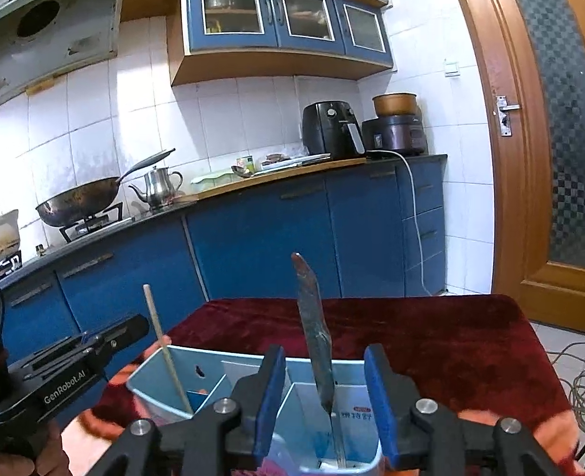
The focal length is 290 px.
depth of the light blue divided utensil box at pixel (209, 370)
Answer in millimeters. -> 215mm
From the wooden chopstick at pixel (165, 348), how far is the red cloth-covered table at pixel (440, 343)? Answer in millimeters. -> 300mm
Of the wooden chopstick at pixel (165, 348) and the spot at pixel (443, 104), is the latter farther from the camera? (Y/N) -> Y
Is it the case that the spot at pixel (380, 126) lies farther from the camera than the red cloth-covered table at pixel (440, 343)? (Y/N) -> Y
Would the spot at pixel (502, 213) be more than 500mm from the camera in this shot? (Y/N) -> Y
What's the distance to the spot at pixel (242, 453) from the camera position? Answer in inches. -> 2.3in
